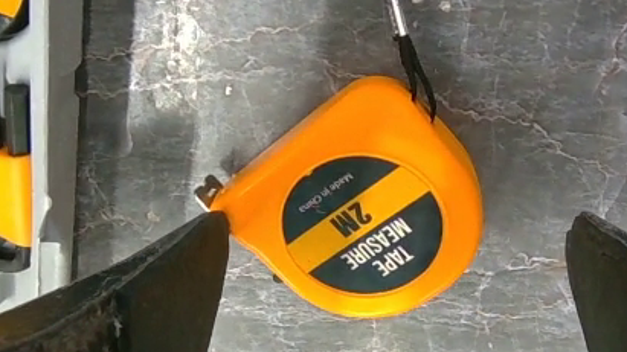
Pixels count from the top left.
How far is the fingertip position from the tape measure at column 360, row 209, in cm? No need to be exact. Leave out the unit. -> 1
